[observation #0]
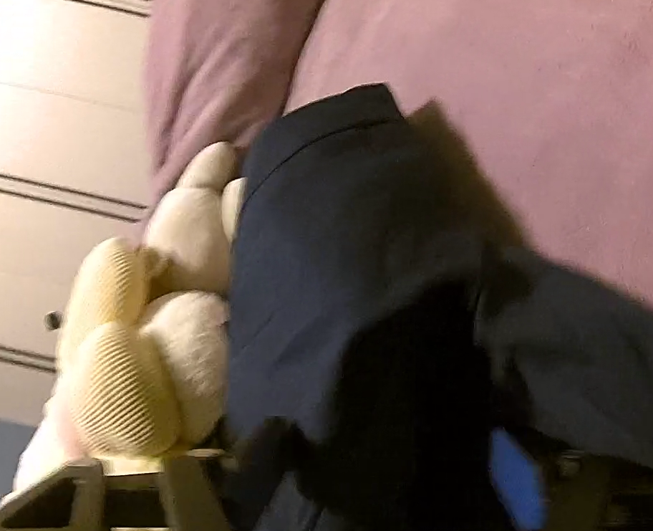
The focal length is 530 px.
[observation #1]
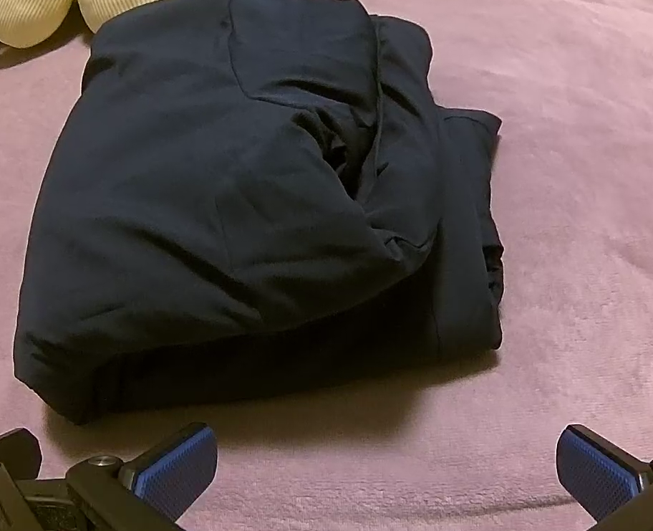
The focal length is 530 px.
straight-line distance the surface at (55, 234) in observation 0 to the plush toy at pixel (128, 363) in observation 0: 175.2 cm.
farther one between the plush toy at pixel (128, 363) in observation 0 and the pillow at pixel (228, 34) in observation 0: The pillow.
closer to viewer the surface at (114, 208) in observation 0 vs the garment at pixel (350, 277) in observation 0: The garment at pixel (350, 277) in observation 0.
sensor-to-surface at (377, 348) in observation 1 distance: 25.4 cm.
